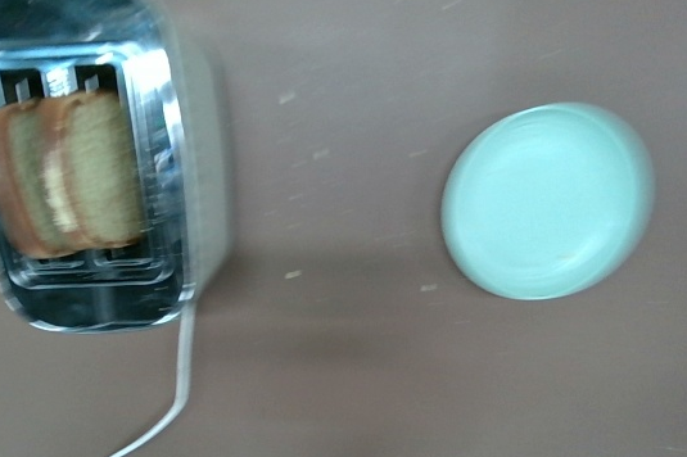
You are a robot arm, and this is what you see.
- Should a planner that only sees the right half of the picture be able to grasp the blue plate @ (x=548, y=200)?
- yes
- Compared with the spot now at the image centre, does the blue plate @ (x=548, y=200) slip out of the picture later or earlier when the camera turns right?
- later
